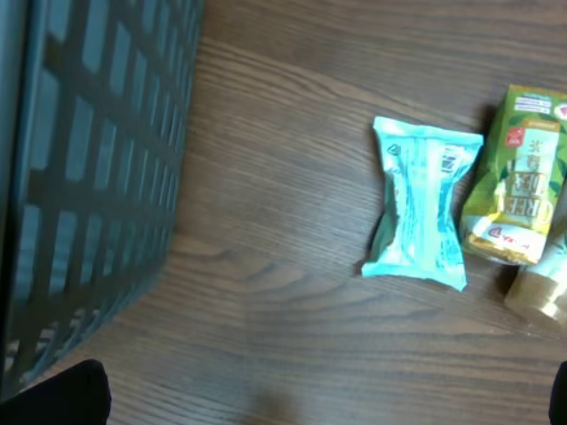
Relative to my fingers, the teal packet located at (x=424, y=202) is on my right.
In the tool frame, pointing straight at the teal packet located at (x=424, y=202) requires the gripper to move down.
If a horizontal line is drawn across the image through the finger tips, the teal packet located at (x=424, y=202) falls above it.
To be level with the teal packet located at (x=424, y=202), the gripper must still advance 9 in.
